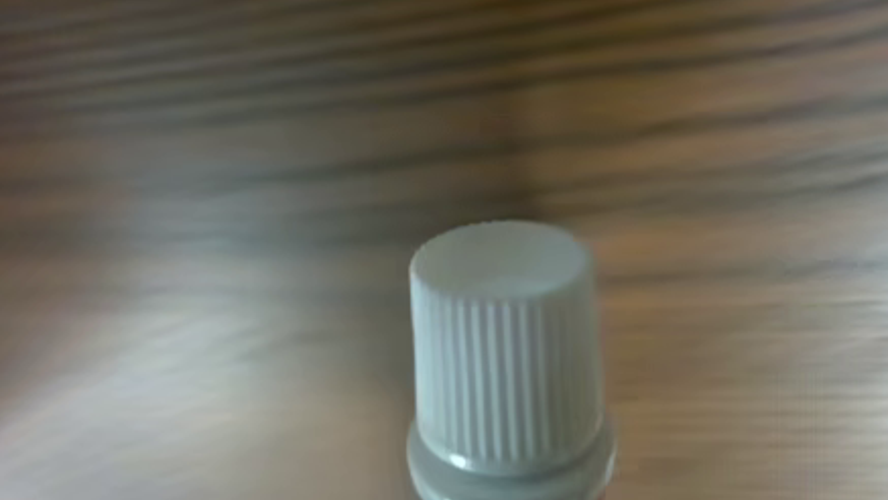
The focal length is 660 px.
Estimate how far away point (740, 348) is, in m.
0.08
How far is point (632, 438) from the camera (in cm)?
9.8
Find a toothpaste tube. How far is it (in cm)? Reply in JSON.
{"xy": [511, 438], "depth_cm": 6.7}
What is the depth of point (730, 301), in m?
0.08
